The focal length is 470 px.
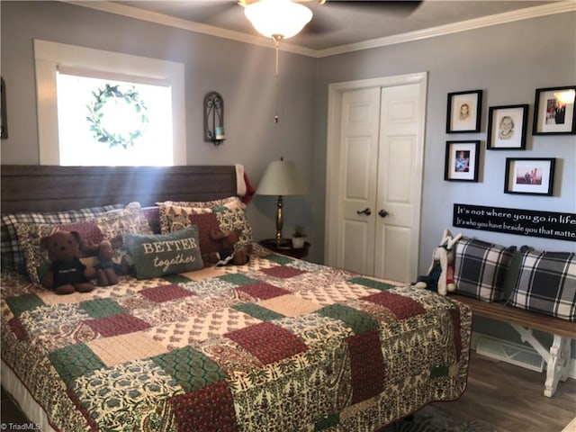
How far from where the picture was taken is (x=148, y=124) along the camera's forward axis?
362cm

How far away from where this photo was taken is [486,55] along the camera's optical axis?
3.47 meters

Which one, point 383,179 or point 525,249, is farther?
point 383,179

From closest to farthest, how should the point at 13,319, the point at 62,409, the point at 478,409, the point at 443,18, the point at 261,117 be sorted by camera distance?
the point at 62,409, the point at 13,319, the point at 478,409, the point at 443,18, the point at 261,117

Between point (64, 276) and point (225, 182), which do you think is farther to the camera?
point (225, 182)

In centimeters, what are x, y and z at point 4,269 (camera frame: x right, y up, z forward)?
(-164, -31, 274)

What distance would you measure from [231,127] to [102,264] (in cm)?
178

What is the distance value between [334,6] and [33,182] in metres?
2.22

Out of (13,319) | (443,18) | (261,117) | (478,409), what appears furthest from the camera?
(261,117)

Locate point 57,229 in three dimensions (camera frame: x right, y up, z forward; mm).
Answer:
(-1313, -74, 2688)

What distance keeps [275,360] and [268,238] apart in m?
2.68

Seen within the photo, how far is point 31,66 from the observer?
2.99 meters

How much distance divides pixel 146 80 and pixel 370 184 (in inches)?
84.4

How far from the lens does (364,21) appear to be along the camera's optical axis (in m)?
3.51

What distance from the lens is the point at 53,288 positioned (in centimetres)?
255

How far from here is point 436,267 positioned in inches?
141

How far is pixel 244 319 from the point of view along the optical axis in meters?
2.14

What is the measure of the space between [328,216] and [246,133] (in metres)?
1.19

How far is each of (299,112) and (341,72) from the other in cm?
54

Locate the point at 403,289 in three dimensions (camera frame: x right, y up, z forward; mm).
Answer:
(642, -407, 2621)

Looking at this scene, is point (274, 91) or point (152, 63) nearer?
point (152, 63)

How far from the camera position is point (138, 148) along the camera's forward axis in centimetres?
358

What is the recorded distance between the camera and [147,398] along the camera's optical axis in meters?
1.48
